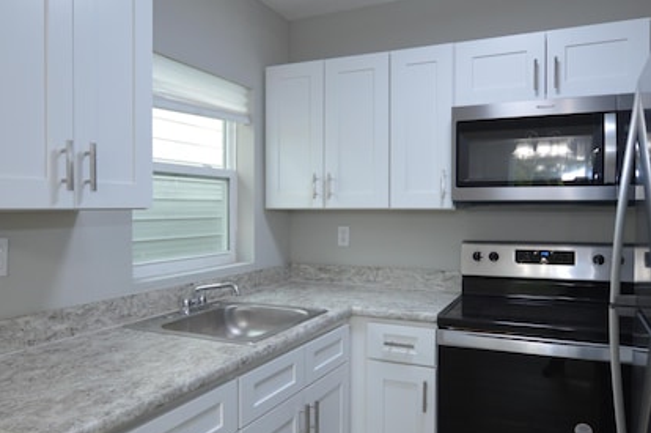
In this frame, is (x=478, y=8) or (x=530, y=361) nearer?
(x=530, y=361)

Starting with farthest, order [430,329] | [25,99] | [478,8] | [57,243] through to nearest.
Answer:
[478,8], [430,329], [57,243], [25,99]

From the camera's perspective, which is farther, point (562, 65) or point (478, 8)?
point (478, 8)

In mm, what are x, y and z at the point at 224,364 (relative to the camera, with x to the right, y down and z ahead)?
(-284, 412, 1431)

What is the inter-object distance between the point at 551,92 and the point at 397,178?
2.53 ft

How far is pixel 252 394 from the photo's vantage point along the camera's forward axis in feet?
5.23

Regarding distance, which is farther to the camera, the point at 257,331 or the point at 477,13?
the point at 477,13

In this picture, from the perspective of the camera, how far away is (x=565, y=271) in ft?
7.97

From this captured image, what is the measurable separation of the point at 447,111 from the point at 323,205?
2.57 feet

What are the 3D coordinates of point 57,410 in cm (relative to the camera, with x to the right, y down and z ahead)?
(-57, 41, 108)

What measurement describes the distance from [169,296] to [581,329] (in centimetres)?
161

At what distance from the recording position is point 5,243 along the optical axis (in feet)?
5.05

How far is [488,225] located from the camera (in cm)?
273

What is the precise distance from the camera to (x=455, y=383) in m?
2.08

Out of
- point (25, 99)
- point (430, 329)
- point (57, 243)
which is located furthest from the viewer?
point (430, 329)

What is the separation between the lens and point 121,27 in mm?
1550

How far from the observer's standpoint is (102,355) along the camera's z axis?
1.52 meters

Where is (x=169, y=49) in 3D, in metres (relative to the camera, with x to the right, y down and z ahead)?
(-0.67, -0.71, 2.20)

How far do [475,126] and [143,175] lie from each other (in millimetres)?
1465

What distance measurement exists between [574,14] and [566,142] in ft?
2.62

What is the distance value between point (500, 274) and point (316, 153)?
3.63 ft

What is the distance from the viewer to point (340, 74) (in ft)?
8.86

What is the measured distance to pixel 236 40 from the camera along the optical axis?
8.81 feet
